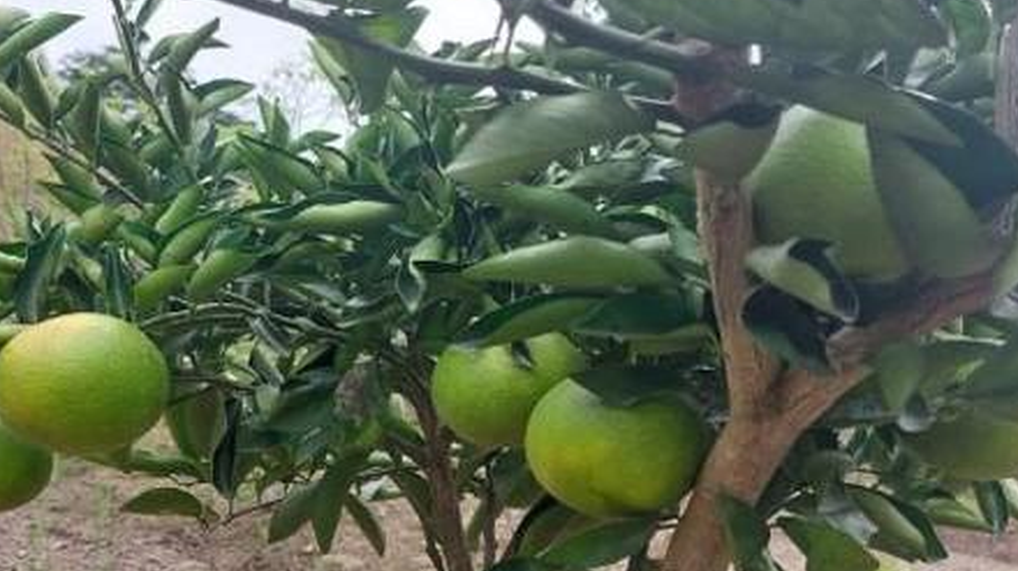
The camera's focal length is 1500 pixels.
Could you tell me how far apart the tree branch near (729, 197) and the thin branch stem near (322, 24) really are?
Around 16.1cm
what depth is the spot at pixel (942, 193) at
Around 45.8cm
Give an estimate of the distance between the spot at pixel (378, 290) and the green orange near (614, 451).
Around 18.9cm
The green orange near (614, 451) vs the thin branch stem near (322, 24), which is nearer the lens?
The thin branch stem
Let me know the depth of the tree branch near (729, 197).
Around 52.6cm
the depth at the spot at pixel (378, 290)?
Around 75.7cm
